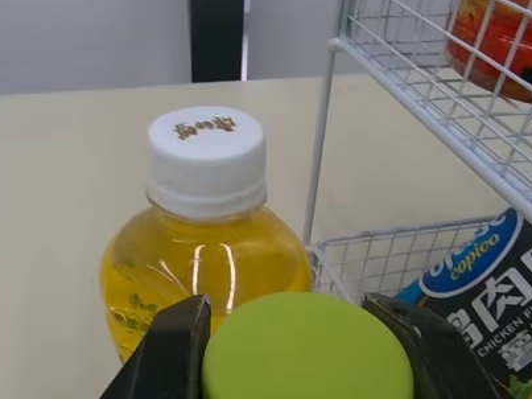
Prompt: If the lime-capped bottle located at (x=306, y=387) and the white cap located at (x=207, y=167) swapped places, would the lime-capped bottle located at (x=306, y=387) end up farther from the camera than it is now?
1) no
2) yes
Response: 2) yes

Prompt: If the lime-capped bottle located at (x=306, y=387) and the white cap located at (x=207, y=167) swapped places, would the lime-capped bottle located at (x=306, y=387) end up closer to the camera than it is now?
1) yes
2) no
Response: 2) no

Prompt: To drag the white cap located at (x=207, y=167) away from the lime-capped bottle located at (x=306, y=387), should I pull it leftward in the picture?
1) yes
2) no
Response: 1) yes

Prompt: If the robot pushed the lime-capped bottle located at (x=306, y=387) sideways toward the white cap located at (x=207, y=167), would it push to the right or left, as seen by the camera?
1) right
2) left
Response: 2) left

